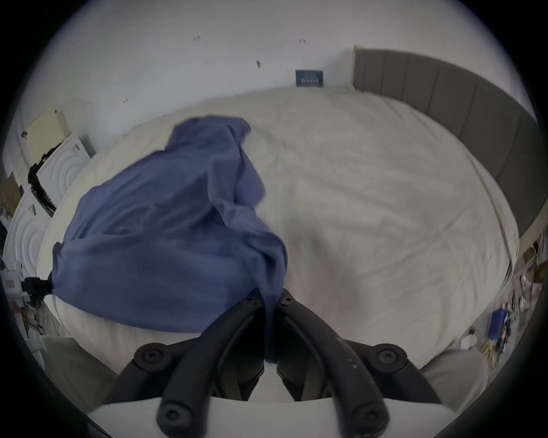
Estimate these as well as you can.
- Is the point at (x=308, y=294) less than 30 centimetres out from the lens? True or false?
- true
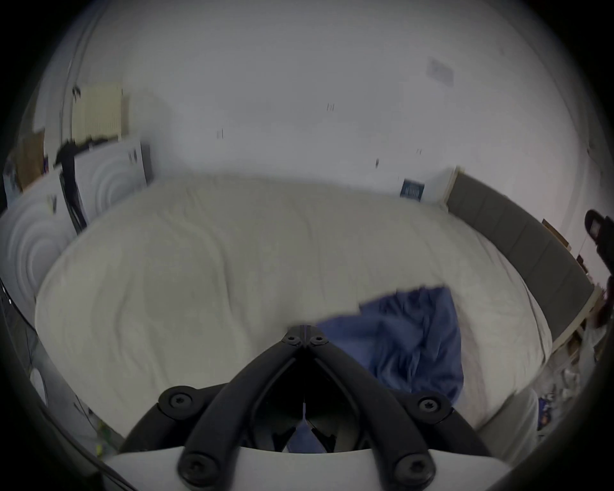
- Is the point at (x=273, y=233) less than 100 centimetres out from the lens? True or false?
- true
